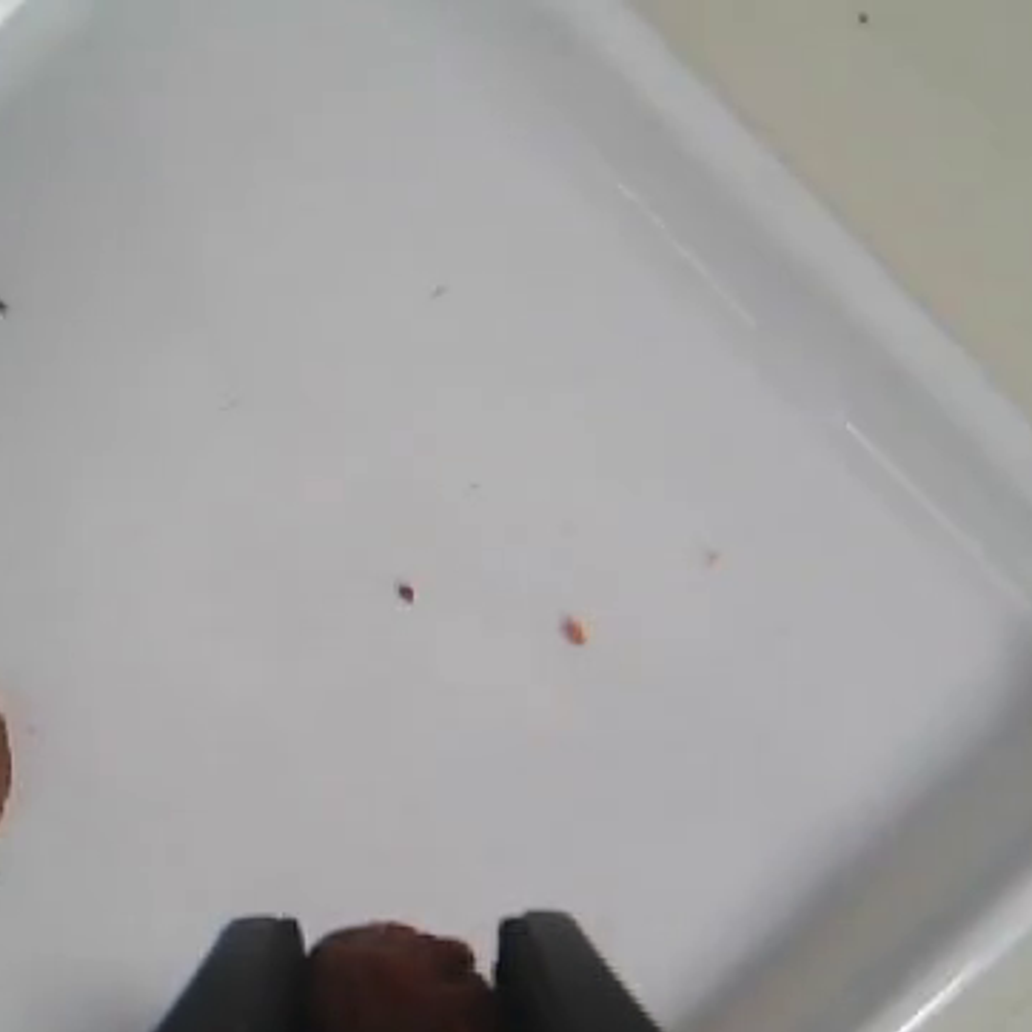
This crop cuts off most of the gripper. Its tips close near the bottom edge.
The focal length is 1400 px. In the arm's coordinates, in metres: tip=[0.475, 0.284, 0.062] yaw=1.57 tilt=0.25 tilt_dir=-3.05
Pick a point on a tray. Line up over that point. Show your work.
Tray: at (280, 312)
Going straight down, the gripper lands at: (402, 1025)
Offset right in the picture ≈ -0.018 m
Offset up in the picture ≈ 0.069 m
Picture right, in the arm's axes = (cos(yaw), sin(yaw)) = (cos(1.57), sin(1.57)) = (0.001, 1.000)
Picture up, in the arm's axes = (-sin(yaw), cos(yaw)) = (-1.000, 0.001)
Move = offset right × picture right + offset up × picture up = -0.018 × (0.001, 1.000) + 0.069 × (-1.000, 0.001) = (-0.069, -0.018) m
New position = tip + move = (0.475, 0.284) + (-0.069, -0.018) = (0.406, 0.266) m
Length of the move = √((-0.069)² + (-0.018)²) = 0.071 m
Lined up to begin with (within 0.02 m)? 0.071 ≥ 0.02, so no
